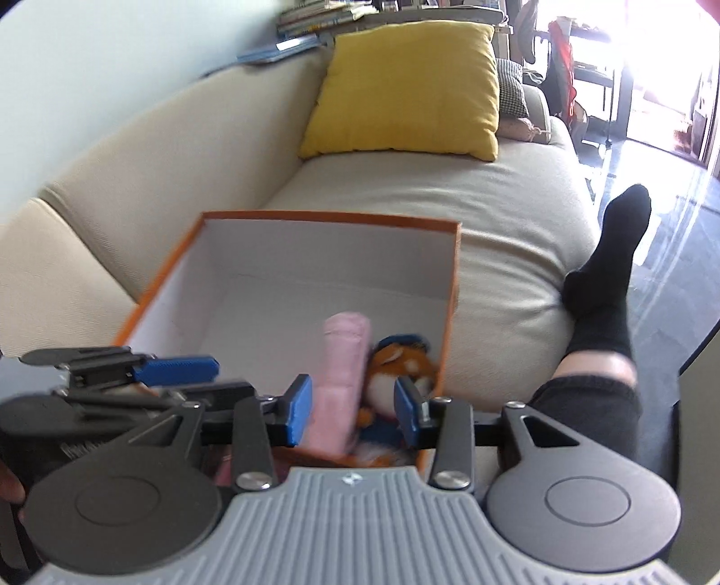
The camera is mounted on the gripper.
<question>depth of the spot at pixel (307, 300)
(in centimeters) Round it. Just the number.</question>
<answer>40</answer>
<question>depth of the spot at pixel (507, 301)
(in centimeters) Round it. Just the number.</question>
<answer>37</answer>
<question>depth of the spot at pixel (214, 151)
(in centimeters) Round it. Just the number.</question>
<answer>56</answer>
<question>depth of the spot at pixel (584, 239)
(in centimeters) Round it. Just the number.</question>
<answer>44</answer>
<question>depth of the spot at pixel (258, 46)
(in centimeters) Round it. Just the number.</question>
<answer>84</answer>
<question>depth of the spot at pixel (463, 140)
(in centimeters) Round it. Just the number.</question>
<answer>58</answer>
